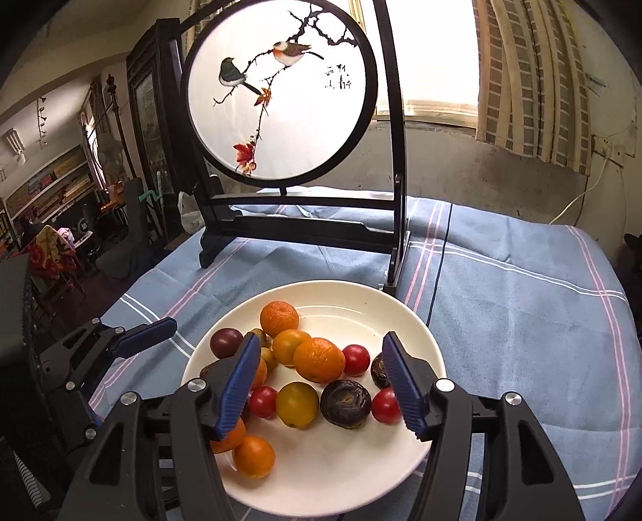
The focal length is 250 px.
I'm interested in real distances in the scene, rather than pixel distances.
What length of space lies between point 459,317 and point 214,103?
444 mm

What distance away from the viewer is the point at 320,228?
0.37m

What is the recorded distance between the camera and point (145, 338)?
0.14m

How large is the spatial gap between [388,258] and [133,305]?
1.494 feet

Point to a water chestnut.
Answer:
(345,403)

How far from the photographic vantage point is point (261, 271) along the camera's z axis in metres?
0.38

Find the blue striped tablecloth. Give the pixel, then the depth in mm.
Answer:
(523, 322), 227 mm

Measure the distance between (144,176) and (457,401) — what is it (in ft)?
7.01

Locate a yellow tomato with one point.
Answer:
(296, 404)

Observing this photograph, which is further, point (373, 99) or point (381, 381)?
point (373, 99)

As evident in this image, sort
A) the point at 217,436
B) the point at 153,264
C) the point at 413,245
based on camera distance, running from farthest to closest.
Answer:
the point at 153,264 > the point at 413,245 > the point at 217,436

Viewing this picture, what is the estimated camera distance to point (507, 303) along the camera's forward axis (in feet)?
0.84

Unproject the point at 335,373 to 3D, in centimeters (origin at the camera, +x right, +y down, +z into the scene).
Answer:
(1.2, 9.2, 19.0)

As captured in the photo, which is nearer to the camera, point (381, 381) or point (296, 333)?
point (381, 381)

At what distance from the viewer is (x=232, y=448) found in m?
0.14

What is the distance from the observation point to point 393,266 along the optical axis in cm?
29.0

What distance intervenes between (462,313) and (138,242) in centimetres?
203.4

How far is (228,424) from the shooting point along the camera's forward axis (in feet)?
0.21

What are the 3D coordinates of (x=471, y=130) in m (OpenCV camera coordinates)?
(0.535, -0.476, 0.682)

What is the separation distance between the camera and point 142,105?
110.4 centimetres
